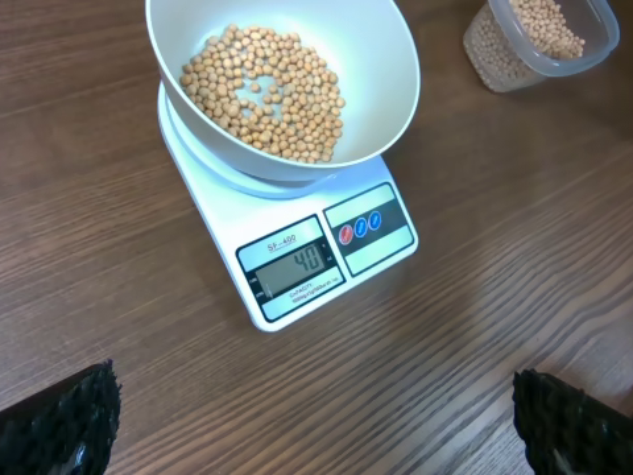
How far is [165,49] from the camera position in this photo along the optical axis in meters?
0.239

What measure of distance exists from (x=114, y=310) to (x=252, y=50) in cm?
19.8

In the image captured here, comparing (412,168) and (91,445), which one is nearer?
(91,445)

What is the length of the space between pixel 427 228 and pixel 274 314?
0.162m

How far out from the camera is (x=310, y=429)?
0.964ft

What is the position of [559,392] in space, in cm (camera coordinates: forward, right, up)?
(8.2, 4.8, -3.0)

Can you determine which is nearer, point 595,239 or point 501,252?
point 501,252

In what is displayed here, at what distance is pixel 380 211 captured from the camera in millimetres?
337

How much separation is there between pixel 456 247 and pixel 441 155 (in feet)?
0.293

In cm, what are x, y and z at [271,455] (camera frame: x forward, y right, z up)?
(28.1, -3.0, -14.4)

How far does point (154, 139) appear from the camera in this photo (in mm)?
307

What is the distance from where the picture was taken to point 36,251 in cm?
26.3

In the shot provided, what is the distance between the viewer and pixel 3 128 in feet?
0.900

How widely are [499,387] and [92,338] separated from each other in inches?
12.34

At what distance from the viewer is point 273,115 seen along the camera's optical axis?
29.7 cm

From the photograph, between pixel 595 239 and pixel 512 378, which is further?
pixel 595 239

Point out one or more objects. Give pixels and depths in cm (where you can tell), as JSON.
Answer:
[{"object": "white bowl", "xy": [286, 79], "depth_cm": 30.6}, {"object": "white scale", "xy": [314, 257], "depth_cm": 30.8}, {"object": "clear plastic tub", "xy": [541, 37]}]

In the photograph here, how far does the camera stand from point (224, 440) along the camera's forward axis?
27.3 centimetres
